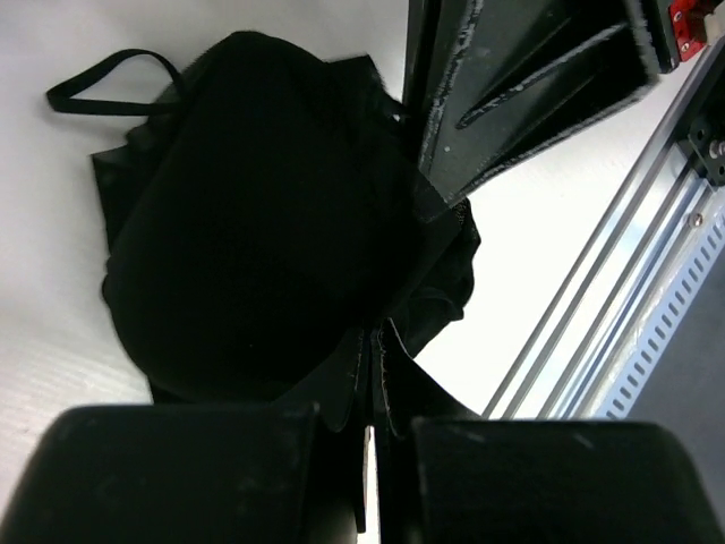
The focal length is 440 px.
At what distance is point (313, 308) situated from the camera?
0.473 ft

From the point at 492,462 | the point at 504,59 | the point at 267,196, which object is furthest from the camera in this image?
the point at 267,196

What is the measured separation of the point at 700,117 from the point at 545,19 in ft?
0.896

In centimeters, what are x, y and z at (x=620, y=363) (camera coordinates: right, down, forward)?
(19.3, 6.9, 33.5)

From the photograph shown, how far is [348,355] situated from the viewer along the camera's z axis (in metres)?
0.107

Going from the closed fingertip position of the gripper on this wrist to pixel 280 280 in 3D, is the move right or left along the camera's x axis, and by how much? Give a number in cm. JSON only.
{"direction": "left", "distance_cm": 3.0}

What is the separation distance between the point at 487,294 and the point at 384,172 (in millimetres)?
150

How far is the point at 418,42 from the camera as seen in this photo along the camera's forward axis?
0.131 meters

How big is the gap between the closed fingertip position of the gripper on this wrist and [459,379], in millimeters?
144

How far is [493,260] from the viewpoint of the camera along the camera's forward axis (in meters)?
0.268

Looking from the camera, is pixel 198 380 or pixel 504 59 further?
pixel 198 380

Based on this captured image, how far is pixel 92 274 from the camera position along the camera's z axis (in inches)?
7.05

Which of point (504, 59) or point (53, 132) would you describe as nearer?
point (504, 59)

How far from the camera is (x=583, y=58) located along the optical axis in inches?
5.13

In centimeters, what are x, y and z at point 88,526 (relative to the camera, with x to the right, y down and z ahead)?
(-1.9, 1.7, 2.9)

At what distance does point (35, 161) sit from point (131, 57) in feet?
0.177

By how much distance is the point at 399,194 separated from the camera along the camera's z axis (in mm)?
148

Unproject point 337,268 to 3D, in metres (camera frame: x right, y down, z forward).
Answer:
(-0.010, -0.002, 0.145)

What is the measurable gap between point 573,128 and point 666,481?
0.128 meters

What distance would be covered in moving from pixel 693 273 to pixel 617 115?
0.517 feet

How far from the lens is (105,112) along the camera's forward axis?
6.74 inches

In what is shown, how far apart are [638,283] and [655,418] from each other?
126 mm

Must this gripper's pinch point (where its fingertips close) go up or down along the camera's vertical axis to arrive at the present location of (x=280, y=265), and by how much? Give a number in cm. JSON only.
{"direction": "up", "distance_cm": 2.1}

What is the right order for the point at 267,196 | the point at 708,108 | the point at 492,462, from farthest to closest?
the point at 708,108 > the point at 267,196 > the point at 492,462

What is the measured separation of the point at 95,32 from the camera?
0.542 feet

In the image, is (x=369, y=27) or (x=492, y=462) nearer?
(x=492, y=462)

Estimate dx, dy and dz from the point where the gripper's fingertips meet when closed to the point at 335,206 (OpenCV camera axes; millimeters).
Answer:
(-12, -41, -4)
